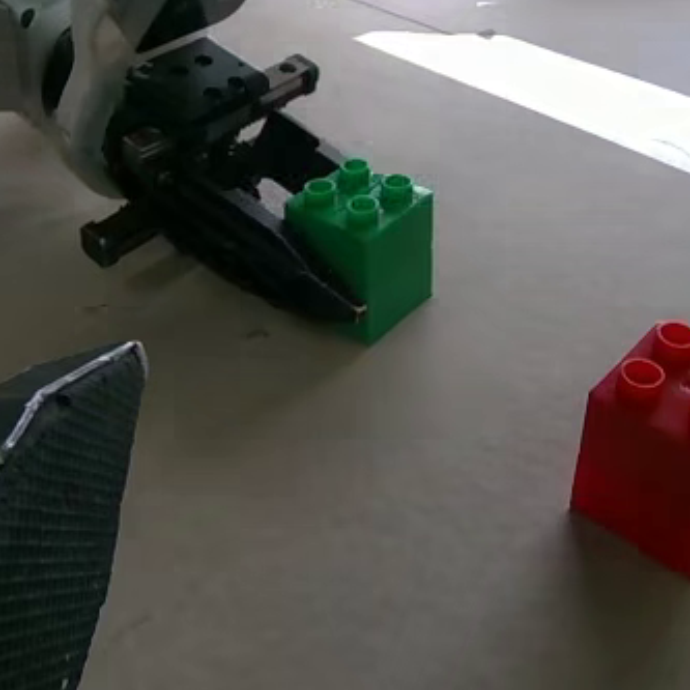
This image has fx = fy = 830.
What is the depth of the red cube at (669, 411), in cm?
18.3
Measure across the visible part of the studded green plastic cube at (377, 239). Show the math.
Real span ≈ 4.7 cm
Edges: (339, 169), (414, 308)
Span in the image = √((414 - 339)² + (308 - 169)²) = 158 px
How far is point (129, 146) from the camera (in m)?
0.25
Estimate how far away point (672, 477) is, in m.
0.17
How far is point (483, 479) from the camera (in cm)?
19.8
